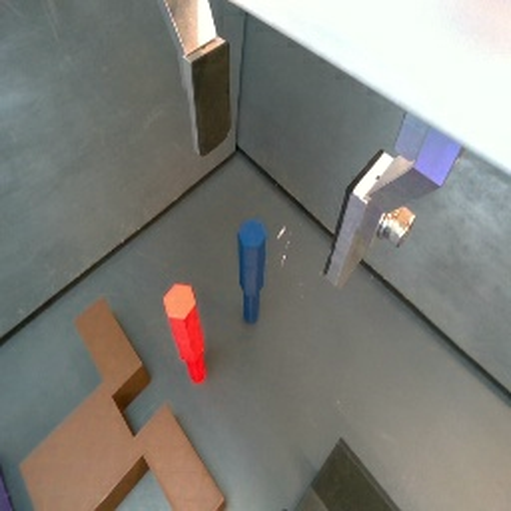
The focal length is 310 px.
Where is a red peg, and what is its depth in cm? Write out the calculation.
Location: (180, 302)
Edge pixels: (173, 336), (203, 329)
Size in the image = sqrt((203 - 173)^2 + (336 - 329)^2) = 31 px
True size: about 2.3 cm
Depth = focal length * true size / size in the image = 310 * 2.3 / 31 = 23.0 cm
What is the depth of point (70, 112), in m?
0.326
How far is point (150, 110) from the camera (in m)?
0.370
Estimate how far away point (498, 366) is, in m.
0.288
